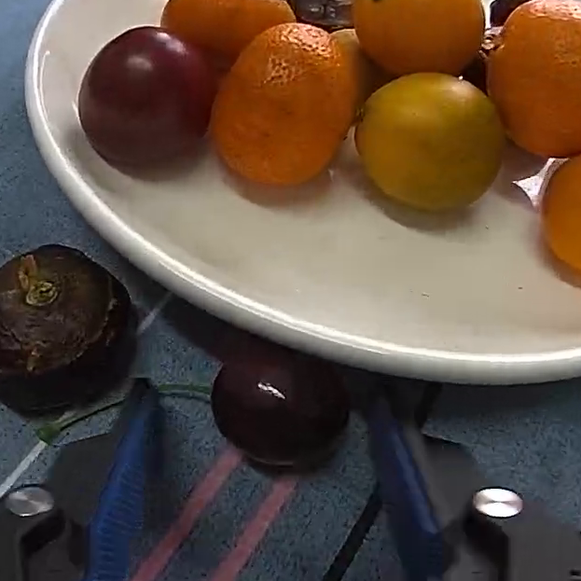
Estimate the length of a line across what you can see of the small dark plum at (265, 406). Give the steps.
True span: about 2.8 cm
Edges: (213, 387), (343, 435)
Apparent span = sqrt((343 - 213)^2 + (435 - 387)^2) = 139 px
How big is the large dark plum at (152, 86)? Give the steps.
True span: about 3.9 cm
Edges: (114, 165), (177, 38)
Apparent span = sqrt((177 - 114)^2 + (165 - 38)^2) = 142 px
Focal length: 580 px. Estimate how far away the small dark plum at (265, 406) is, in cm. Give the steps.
Distance from the camera = focal length * true span / apparent span = 580 * 2.8 / 139 = 11.7 cm
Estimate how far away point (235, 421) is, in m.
0.111
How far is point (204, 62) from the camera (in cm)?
15.2
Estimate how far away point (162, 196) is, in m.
0.157
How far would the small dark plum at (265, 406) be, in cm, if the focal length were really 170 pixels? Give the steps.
Distance from the camera = focal length * true span / apparent span = 170 * 2.8 / 139 = 3.4 cm
